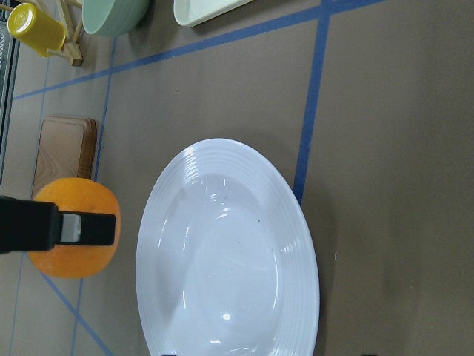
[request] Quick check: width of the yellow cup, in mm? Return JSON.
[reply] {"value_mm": 66}
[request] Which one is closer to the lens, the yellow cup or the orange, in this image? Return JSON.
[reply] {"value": "orange"}
